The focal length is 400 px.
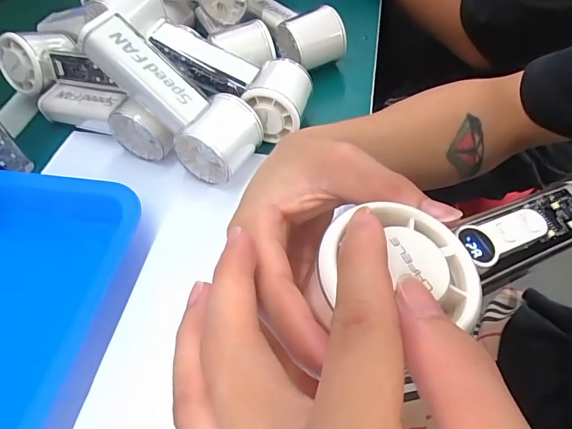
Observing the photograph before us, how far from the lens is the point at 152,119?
33.2 cm

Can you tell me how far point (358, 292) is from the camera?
4.21 inches

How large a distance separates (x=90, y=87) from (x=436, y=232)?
366 millimetres

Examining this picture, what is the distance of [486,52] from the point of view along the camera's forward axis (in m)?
0.447

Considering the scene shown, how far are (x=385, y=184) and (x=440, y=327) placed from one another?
2.86 inches

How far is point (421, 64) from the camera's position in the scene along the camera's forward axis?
2.190ft

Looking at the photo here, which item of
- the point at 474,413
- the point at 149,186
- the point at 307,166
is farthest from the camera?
the point at 149,186

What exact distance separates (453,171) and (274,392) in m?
0.252

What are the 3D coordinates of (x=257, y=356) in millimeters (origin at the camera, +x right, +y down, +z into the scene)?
(-8, 38, 106)

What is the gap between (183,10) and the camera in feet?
1.583

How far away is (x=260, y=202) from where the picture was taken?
17.7 cm

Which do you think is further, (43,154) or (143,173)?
(43,154)

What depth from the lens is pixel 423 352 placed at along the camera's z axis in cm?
10.3

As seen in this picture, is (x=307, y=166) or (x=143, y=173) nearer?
(x=307, y=166)

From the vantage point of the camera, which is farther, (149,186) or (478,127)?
(149,186)

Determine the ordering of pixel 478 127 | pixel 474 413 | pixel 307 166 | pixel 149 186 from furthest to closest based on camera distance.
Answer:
pixel 149 186, pixel 478 127, pixel 307 166, pixel 474 413

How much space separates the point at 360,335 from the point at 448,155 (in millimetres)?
231

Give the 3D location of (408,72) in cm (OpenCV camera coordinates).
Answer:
(20.8, -24.2, 67.0)

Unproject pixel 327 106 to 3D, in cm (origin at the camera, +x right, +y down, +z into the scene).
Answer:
(4.5, -11.8, 43.0)

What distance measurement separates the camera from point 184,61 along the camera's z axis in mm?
354

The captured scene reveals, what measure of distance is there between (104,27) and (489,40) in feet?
1.251

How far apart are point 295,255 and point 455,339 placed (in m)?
0.112

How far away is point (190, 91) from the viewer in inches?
12.77
